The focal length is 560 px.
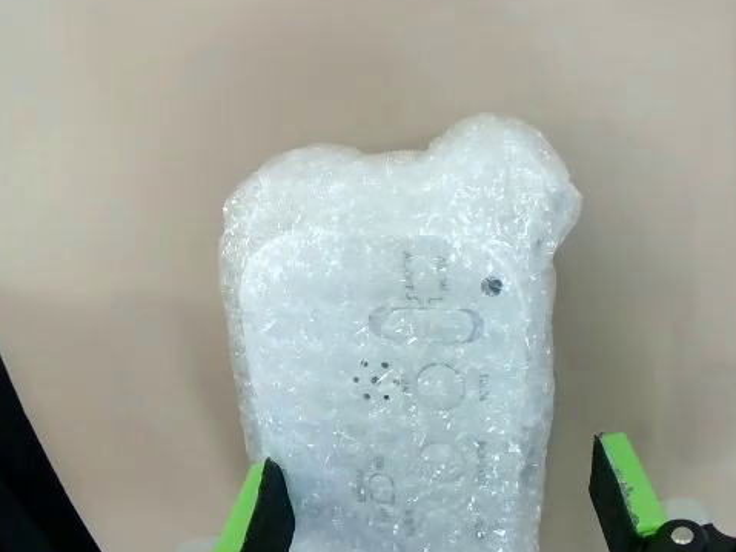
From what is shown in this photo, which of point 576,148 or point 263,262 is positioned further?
point 576,148

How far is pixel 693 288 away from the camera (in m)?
0.163

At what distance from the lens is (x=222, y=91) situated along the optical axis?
6.81 inches

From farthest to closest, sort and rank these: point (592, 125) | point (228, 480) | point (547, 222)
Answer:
point (228, 480) > point (592, 125) > point (547, 222)

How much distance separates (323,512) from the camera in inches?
5.66

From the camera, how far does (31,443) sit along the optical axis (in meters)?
0.310

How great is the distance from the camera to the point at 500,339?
0.411ft

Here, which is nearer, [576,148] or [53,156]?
[576,148]

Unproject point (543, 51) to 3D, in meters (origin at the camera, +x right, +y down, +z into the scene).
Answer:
(0.052, -0.069, 0.154)

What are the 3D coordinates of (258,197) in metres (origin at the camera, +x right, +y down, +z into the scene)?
(-0.027, -0.019, 0.135)

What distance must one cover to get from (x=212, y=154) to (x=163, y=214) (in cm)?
2.9

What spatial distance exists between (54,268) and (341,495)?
0.484 feet

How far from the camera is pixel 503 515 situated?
0.137 m

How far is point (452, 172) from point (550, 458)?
0.385 feet

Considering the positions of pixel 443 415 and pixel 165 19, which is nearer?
pixel 443 415

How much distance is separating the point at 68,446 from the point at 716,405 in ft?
0.897

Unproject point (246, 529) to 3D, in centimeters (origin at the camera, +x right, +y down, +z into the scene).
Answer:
(-2.7, 5.5, 11.0)

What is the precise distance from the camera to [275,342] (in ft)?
0.441

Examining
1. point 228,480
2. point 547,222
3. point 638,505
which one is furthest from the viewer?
point 228,480

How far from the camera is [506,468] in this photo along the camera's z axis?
0.436ft

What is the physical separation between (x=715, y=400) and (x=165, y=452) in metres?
0.217

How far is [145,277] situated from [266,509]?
4.19 inches

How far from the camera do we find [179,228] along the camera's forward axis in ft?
0.614
